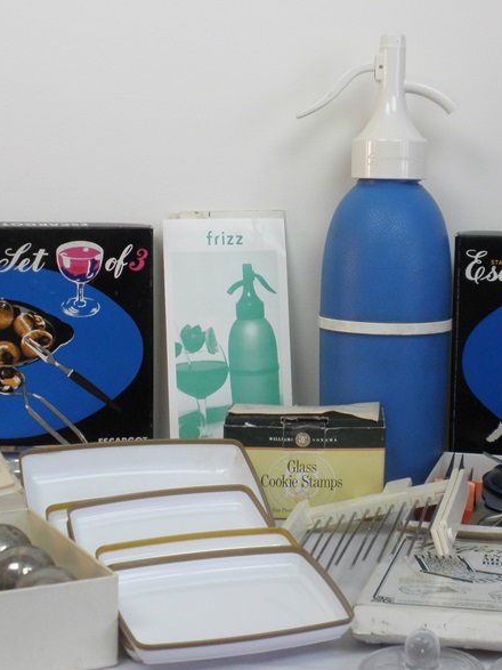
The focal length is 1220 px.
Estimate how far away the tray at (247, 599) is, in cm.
73.6
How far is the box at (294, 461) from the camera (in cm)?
105.4
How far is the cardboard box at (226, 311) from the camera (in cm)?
118.1
